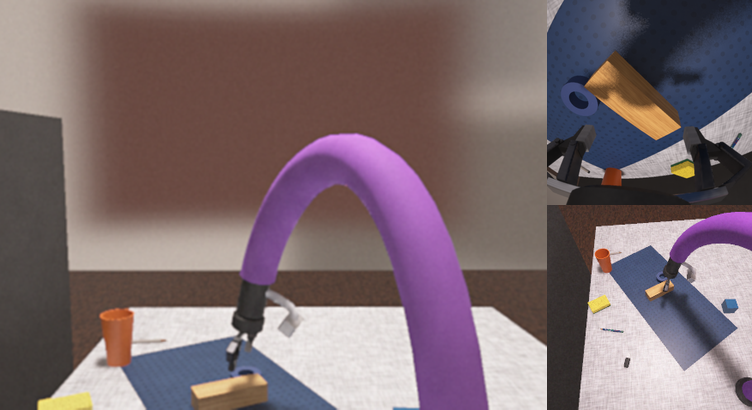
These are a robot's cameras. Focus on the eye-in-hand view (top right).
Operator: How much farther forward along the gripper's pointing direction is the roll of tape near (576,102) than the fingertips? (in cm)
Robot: The along-axis distance from the fingertips to the roll of tape near (576,102) works out to 8.2cm.
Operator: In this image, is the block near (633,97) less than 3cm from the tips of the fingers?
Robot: nope
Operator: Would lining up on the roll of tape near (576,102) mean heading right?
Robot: nope
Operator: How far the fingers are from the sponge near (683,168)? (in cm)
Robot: The Euclidean distance from the gripper fingertips to the sponge near (683,168) is 26.6cm.
